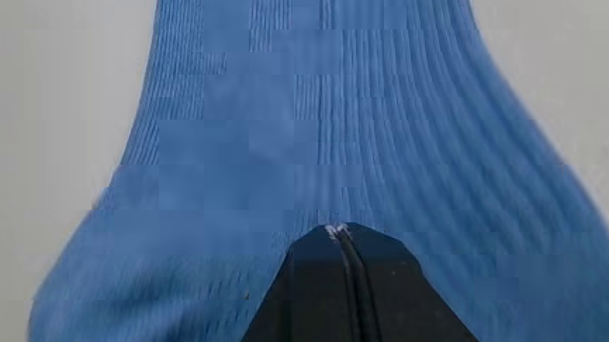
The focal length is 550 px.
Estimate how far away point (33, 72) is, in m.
0.134
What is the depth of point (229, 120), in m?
0.117
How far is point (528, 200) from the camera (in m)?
0.097
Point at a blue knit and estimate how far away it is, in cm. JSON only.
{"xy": [324, 85], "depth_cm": 11.9}
